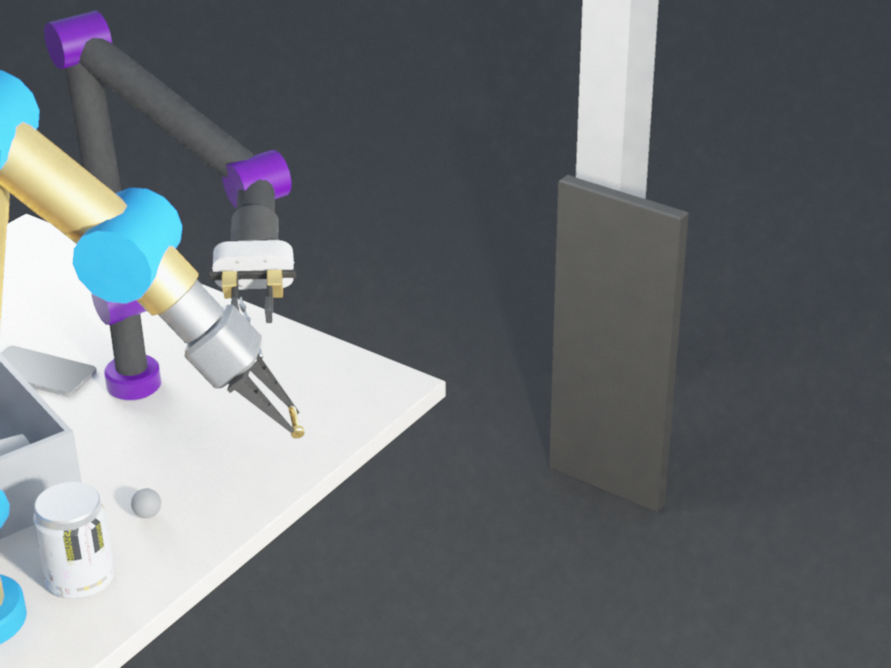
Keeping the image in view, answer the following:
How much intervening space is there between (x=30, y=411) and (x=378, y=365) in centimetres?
52.1

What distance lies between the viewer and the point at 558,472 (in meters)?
3.649

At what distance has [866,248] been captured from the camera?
4.442 meters

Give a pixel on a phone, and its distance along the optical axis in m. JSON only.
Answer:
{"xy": [49, 370], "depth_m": 2.468}

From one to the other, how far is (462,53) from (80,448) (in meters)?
3.436

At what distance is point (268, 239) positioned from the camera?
2.044 meters

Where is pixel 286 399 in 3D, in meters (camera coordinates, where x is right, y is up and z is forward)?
(-0.170, -0.070, 1.768)

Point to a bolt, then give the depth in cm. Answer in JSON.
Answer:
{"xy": [295, 424], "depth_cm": 175.1}

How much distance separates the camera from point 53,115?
5166 millimetres

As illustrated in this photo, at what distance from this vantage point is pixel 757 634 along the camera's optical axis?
3221 millimetres

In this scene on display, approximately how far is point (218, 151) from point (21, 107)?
0.507 meters

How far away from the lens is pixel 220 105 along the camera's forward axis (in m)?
5.212

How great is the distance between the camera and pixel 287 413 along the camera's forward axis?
2.386 meters

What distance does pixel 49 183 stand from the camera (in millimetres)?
1625

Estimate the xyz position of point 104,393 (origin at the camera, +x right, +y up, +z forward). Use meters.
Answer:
(-0.501, -0.088, 2.432)

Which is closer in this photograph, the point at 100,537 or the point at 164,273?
the point at 164,273

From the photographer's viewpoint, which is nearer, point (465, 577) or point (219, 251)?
point (219, 251)

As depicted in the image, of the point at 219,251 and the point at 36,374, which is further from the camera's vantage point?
the point at 36,374

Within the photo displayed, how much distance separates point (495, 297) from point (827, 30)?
205.8cm
